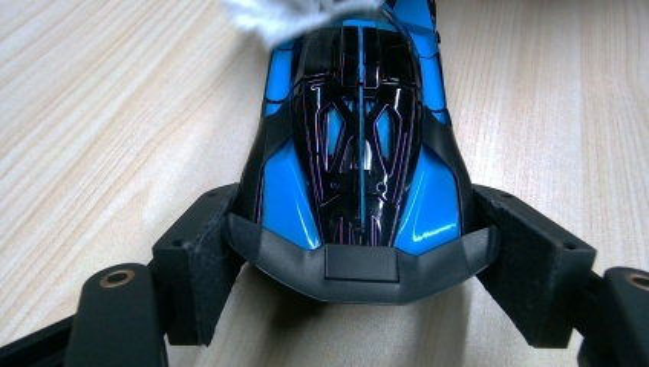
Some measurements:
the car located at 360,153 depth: 0.082 m
